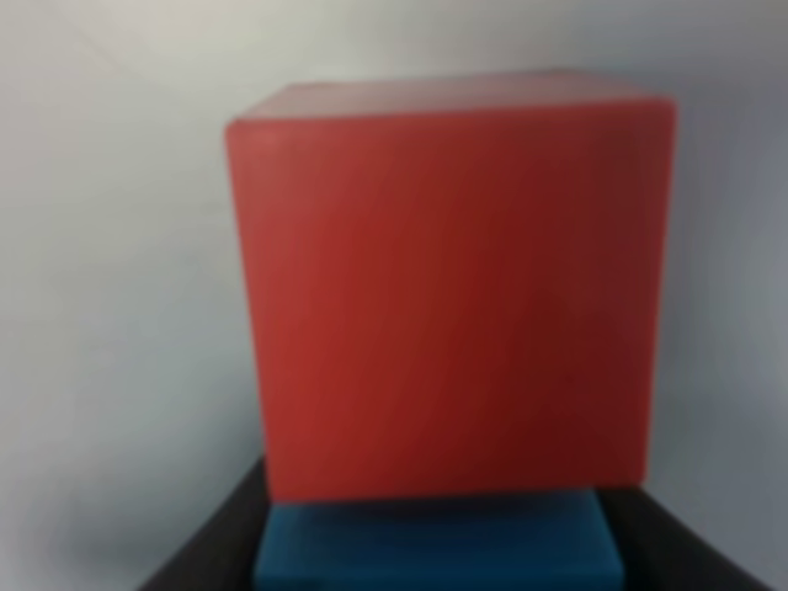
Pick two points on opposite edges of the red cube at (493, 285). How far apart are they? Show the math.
Real size: about 4.1 cm
Opposite edges: (248, 296), (661, 278)
Apparent size = sqrt((661 - 248)^2 + (296 - 278)^2) = 413 px
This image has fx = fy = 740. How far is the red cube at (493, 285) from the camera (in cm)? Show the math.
Distance = focal length * real size / apparent size = 740 * 4.1 / 413 = 7.3 cm
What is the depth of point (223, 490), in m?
0.128
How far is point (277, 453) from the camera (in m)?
0.079
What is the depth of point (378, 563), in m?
0.086
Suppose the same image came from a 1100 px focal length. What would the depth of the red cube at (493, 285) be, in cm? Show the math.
Distance = focal length * real size / apparent size = 1100 * 4.1 / 413 = 10.9 cm
